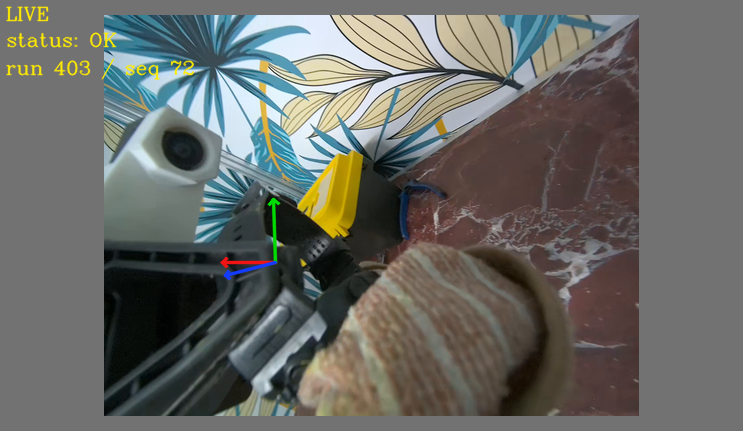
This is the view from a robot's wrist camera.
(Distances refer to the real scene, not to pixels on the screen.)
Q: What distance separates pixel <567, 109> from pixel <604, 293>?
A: 222 millimetres.
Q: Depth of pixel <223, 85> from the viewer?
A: 510 millimetres.
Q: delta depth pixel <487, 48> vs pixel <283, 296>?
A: 290 millimetres.
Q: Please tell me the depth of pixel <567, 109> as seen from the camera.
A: 294 millimetres.
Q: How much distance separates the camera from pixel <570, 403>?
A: 203 millimetres.
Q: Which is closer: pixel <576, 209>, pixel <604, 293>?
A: Pixel <604, 293>.
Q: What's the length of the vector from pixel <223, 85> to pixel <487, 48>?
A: 541 millimetres.
